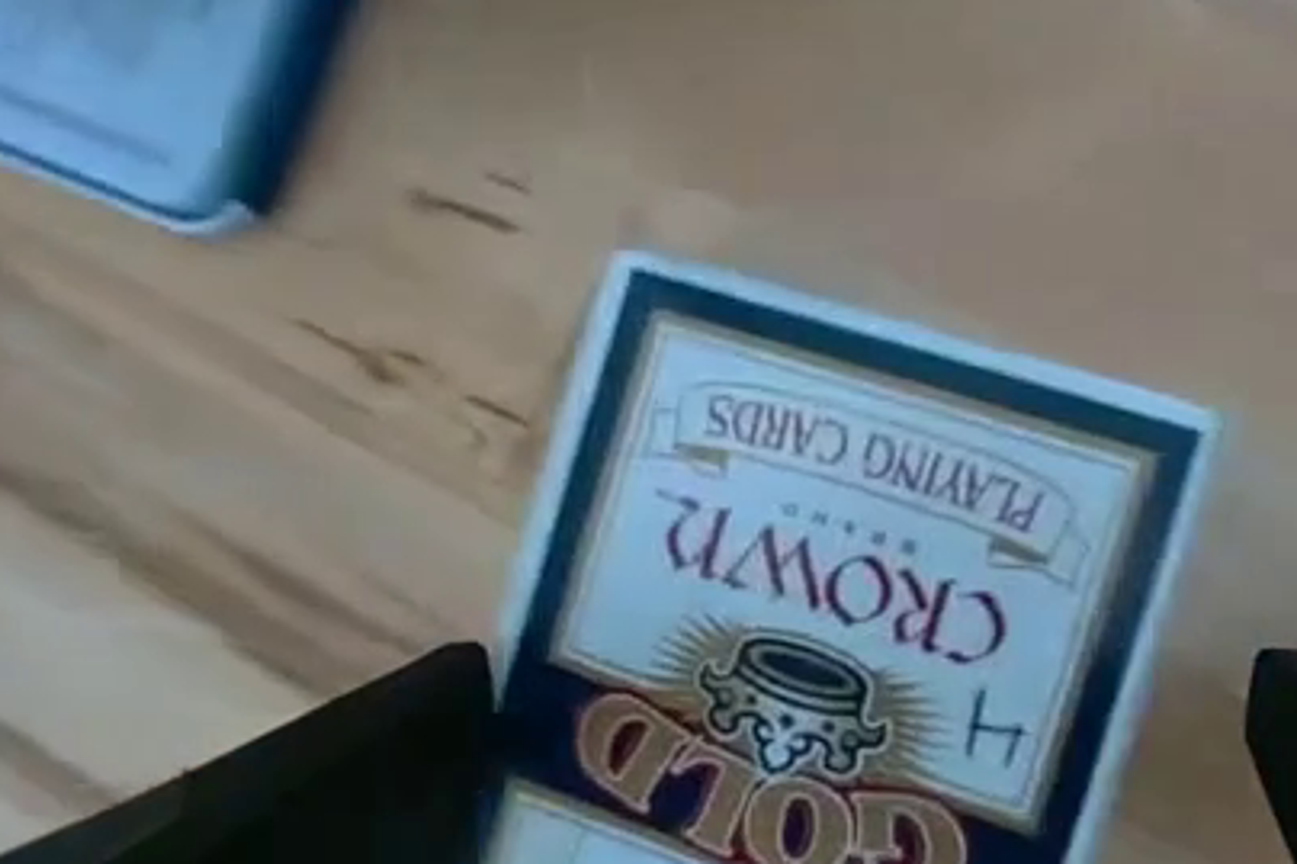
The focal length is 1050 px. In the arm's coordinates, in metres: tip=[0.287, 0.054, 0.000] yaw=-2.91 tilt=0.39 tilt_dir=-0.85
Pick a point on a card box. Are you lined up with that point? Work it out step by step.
Card box: pixel (804, 782)
Where the gripper would land: (880, 697)
Offset right in the image ≈ -0.005 m
Offset up in the image ≈ -0.006 m
Image right, in the arm's axes = (cos(yaw), sin(yaw)) = (cos(-2.91), sin(-2.91)) = (-0.973, -0.230)
Image up, in the arm's axes = (-sin(yaw), cos(yaw)) = (0.230, -0.973)
Move = offset right · image right + offset up · image up = -0.005 · (-0.973, -0.230) + (-0.006) · (0.230, -0.973) = (0.003, 0.007) m
Target = tip + move = (0.287, 0.054) + (0.003, 0.007) = (0.290, 0.061) m
Distance to move = √(0.003² + 0.007²) = 0.008 m
Lined up (within 0.02 m)? 0.008 < 0.02, so yes
